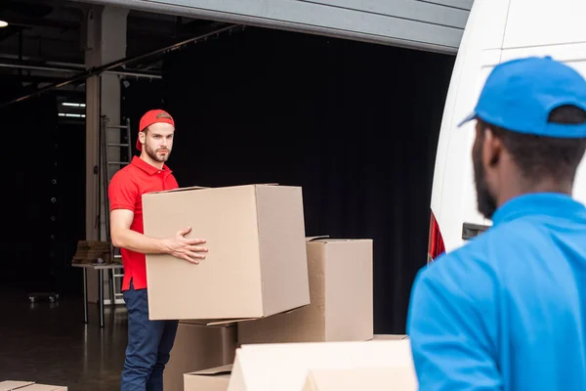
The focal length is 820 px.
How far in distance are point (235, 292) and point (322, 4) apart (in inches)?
69.2

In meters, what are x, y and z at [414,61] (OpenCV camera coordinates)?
(0.94, -1.04, 6.38)

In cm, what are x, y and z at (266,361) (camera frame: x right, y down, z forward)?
(-7, 40, 200)

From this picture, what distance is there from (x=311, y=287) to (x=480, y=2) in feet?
4.53

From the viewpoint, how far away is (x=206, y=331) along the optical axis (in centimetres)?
384

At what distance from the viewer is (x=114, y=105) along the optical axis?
10.5 m

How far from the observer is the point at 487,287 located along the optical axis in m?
0.87

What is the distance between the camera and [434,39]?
4.68 metres

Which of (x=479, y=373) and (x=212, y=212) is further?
(x=212, y=212)

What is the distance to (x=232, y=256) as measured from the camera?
3.03 metres

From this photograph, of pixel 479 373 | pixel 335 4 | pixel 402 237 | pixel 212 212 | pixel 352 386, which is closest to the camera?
pixel 479 373

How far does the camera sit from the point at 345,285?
11.8 ft

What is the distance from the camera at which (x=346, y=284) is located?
3609mm

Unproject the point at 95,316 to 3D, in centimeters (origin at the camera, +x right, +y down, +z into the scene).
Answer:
(-231, 141, 964)

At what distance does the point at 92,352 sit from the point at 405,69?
357 cm

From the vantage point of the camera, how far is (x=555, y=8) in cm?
255

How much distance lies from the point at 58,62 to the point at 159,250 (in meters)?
11.8

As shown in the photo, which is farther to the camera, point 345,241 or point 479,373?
point 345,241

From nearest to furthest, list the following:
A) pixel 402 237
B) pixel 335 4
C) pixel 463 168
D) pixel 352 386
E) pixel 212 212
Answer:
pixel 352 386, pixel 463 168, pixel 212 212, pixel 335 4, pixel 402 237

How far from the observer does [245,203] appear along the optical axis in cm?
301

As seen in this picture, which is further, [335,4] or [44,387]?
[335,4]

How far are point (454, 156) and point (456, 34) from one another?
241 centimetres

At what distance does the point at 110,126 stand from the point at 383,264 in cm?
494
